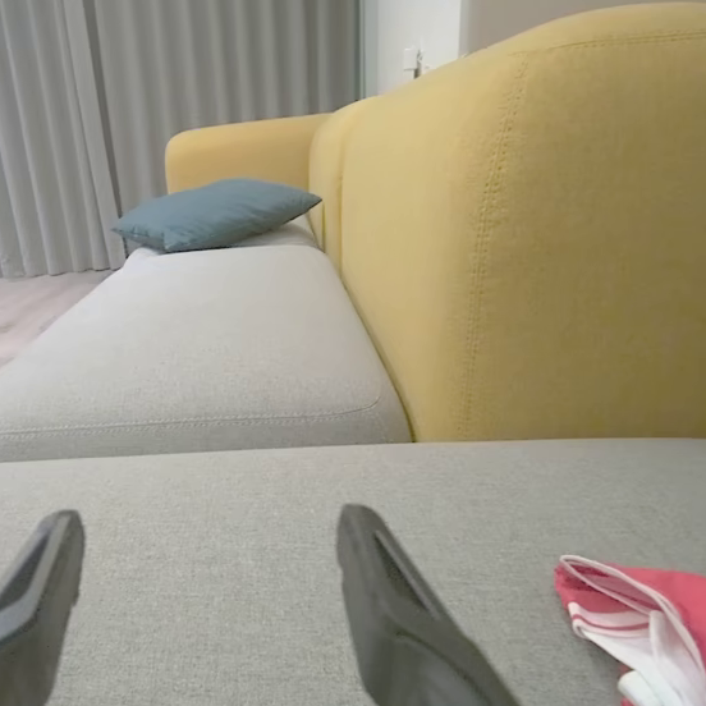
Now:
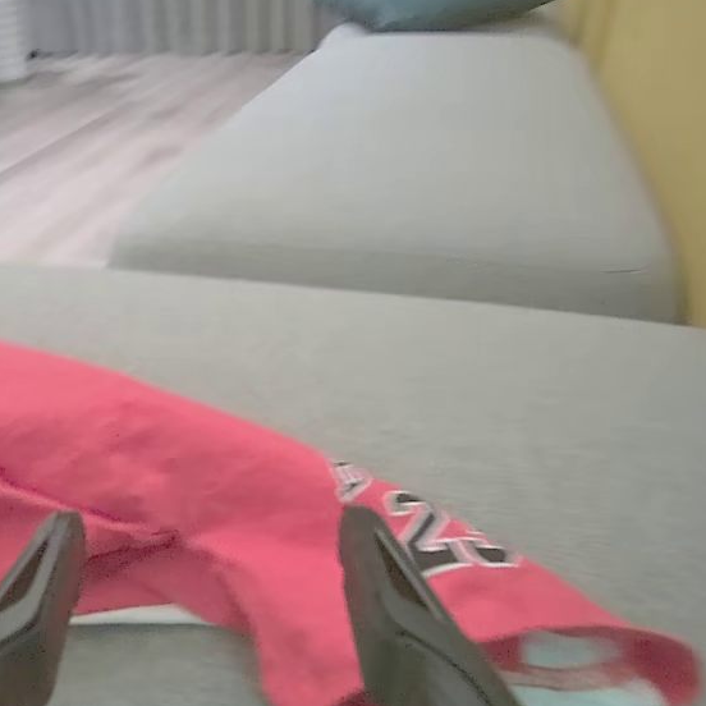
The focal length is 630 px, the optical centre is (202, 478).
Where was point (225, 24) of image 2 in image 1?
[49, 253]
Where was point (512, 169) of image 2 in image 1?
[265, 347]
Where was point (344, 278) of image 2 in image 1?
[144, 446]
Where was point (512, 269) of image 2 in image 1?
[272, 421]
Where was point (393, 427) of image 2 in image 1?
[155, 552]
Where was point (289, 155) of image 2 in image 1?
[90, 356]
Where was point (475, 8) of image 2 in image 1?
[239, 227]
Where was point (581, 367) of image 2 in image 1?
[299, 485]
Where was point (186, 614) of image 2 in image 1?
out of view
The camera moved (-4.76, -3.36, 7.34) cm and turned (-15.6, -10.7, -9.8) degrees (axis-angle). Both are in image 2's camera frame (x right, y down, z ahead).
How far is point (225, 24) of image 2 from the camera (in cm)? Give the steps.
In image 1: (49, 253)
Lens distortion: small
With the camera's turn undone = (49, 253) rotated by (15.6, 10.7, 9.8) degrees = (217, 25)
Disparity in x = 217 - 225 = -8 px, too small to triangulate
Depth ≈ 328.3 cm
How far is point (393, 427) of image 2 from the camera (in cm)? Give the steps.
In image 1: (155, 552)
Lens distortion: small
With the camera's turn undone = (155, 552) rotated by (15.6, 10.7, 9.8) degrees = (276, 381)
Disparity in x = 276 - 393 = -117 px
Pixels from centre = 276 - 202 = 74 px
Depth = (focal length * move right - pixels from centre * move ahead) / disparity = (630 * (-4.76) - 74 * 7.34) / (-117) = (-2998.8 - 543.16) / (-117) = -3541.96 / (-117) = 30.3 cm
